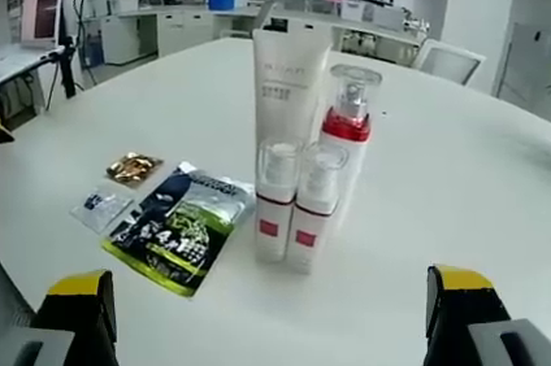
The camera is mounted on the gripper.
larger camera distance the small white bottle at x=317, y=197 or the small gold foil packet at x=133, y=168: the small gold foil packet
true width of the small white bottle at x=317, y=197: 3 cm
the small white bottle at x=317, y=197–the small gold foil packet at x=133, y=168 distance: 28 cm
